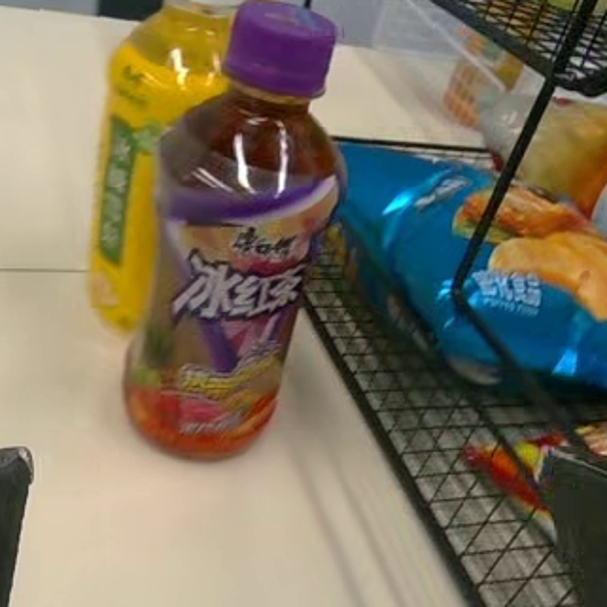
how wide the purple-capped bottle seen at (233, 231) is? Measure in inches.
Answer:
About 1.9 in.
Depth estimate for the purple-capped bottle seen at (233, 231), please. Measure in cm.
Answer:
It's roughly 21.8 cm from the lens.
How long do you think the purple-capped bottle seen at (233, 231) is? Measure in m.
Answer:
I'd say 0.154 m.
